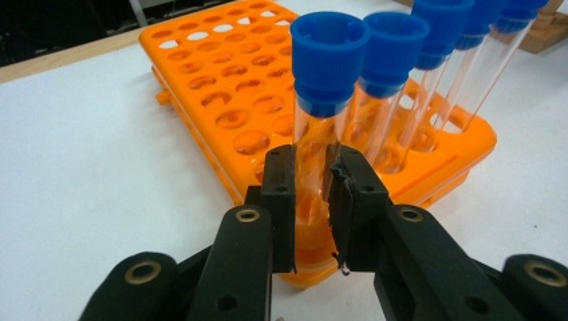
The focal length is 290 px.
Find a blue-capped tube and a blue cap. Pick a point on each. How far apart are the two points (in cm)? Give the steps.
Blue-capped tube: pixel (399, 30), depth: about 7.3 cm
Blue cap: pixel (330, 34), depth: about 5.9 cm
Offset in the image plane: about 2.1 cm
Depth offset = 7.3 - 5.9 = 1.4 cm
Distance = sqrt(offset in the image plane^2 + depth offset^2) = sqrt(2.1^2 + 1.4^2) = 2.5 cm
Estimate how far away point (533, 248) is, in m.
0.150
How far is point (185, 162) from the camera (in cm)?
20.6
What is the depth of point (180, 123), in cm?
23.5
